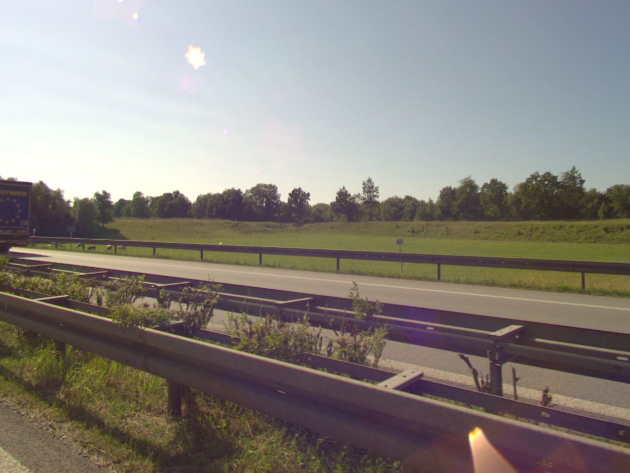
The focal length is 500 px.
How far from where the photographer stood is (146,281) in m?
13.8

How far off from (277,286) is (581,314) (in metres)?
6.71

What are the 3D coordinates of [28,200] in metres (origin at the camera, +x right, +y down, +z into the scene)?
(-15.61, -1.89, 26.54)

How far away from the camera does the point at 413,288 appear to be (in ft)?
43.5

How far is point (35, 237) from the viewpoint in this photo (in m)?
26.9

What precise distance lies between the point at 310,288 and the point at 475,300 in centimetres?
394

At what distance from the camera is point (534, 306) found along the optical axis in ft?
33.6

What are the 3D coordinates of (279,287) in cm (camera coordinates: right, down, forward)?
(-91, 126, 1280)

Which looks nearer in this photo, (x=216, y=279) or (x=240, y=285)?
(x=240, y=285)

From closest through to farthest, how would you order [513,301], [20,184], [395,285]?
[513,301]
[395,285]
[20,184]

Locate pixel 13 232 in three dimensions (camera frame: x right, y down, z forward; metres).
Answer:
(-15.90, -0.17, 25.77)

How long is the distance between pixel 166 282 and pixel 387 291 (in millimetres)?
5915

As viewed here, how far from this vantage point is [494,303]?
10669 millimetres

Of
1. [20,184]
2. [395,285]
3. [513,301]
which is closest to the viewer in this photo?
[513,301]

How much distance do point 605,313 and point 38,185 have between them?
26.9m

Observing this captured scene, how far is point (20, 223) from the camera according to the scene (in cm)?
2597

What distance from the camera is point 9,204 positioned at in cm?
2547

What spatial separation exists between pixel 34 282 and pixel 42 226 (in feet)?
54.4

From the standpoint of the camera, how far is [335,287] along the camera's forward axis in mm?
13239

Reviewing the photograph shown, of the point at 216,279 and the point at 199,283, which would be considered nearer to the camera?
the point at 199,283

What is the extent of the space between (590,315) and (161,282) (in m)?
9.89

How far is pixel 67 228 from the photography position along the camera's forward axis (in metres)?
33.9

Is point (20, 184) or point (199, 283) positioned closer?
point (199, 283)
